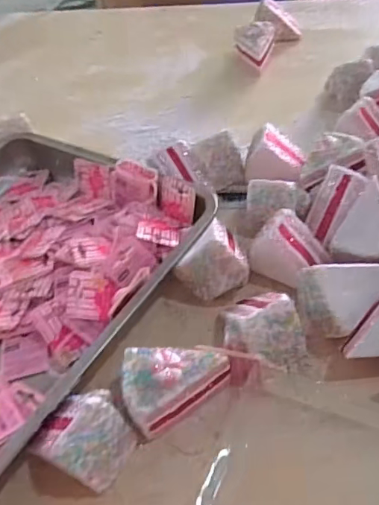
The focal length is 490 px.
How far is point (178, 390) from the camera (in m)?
0.39
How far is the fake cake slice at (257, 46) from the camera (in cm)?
82.3
